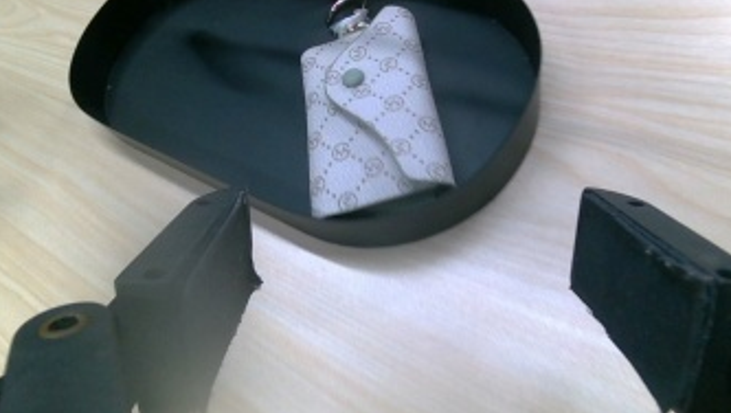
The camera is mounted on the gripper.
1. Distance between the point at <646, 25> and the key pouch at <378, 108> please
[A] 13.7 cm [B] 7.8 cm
[A] 13.7 cm
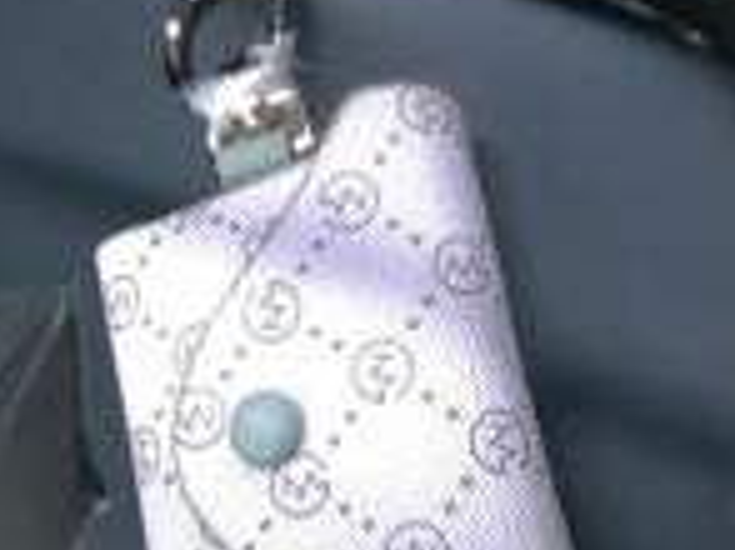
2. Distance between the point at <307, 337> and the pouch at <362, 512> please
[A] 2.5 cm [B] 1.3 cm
[A] 2.5 cm
